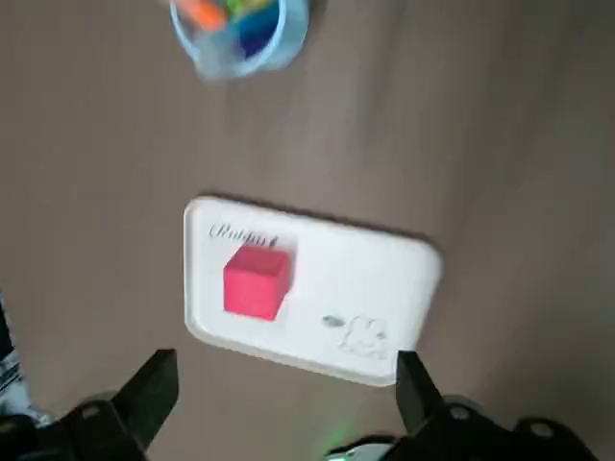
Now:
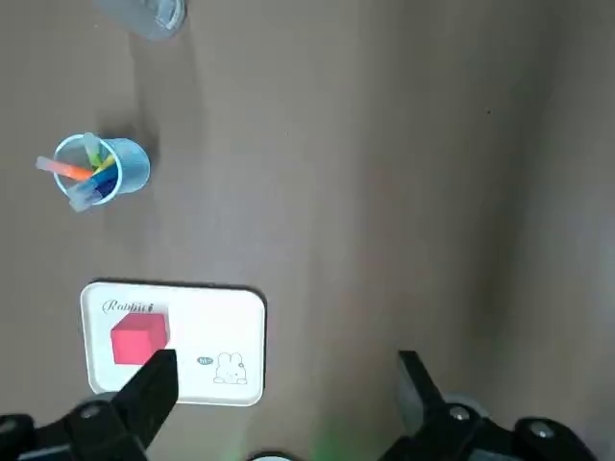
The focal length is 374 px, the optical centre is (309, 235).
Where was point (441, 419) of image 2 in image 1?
on the gripper
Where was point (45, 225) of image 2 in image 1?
[146, 107]
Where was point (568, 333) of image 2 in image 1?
out of view
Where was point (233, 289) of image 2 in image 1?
[397, 236]
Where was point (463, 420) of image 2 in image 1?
on the gripper
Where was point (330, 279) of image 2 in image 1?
[551, 245]
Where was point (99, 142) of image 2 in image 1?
out of view
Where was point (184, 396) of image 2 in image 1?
[297, 356]
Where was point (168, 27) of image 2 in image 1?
out of view
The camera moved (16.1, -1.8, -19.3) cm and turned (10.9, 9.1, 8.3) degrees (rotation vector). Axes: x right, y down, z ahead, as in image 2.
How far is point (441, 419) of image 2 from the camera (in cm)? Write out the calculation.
Match in image 1: it moves with the camera, so can't triangulate
Estimated depth ~ 9.4 cm
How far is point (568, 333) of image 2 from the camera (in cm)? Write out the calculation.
Match in image 1: out of view, so can't triangulate
Estimated depth ~ 63.3 cm
